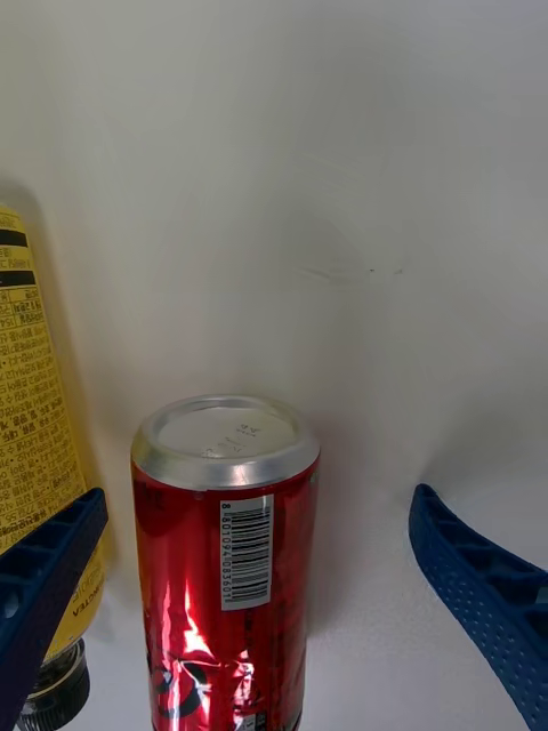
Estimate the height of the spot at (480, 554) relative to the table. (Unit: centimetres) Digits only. 2.8
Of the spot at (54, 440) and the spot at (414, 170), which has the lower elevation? spot at (414, 170)
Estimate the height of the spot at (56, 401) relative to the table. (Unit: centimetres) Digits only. 1.8
